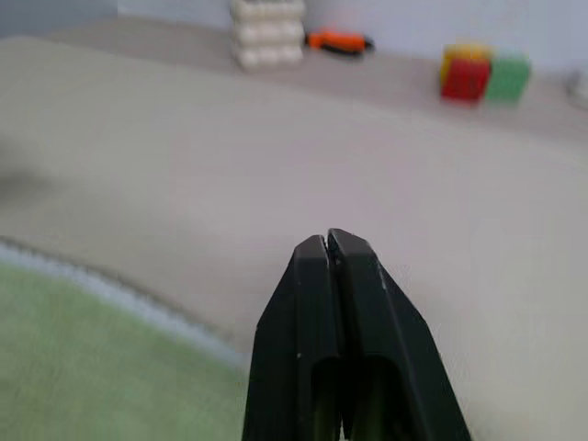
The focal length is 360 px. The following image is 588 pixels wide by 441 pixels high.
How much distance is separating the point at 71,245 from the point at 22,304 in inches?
1.74

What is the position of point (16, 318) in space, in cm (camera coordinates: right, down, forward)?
(-13.0, 4.7, 16.7)

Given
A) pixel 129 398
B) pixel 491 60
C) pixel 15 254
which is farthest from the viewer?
pixel 491 60

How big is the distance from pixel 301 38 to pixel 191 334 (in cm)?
40.6

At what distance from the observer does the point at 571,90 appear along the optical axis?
39.0 centimetres

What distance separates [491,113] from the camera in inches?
14.18

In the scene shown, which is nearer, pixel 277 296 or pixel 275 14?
pixel 277 296

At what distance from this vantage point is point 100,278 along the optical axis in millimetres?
190

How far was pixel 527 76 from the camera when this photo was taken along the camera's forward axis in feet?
1.181

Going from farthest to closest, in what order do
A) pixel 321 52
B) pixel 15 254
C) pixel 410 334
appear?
pixel 321 52 > pixel 15 254 > pixel 410 334

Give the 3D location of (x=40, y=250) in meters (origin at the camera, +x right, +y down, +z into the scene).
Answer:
(-0.145, 0.018, 0.206)

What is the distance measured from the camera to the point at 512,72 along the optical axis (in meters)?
0.361

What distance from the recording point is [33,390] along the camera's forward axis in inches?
5.54

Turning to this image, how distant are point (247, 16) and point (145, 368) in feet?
1.314

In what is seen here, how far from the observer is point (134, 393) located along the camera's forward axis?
0.143m

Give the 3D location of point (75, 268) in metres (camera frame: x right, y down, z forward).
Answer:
(-0.118, 0.027, 0.194)

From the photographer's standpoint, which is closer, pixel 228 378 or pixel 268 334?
pixel 268 334

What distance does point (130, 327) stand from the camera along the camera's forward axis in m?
0.165

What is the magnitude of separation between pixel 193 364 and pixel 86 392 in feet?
0.138

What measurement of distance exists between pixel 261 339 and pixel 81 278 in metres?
0.164

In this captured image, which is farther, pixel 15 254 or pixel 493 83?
pixel 493 83

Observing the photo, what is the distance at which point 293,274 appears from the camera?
77mm

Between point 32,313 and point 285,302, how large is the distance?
15.9cm
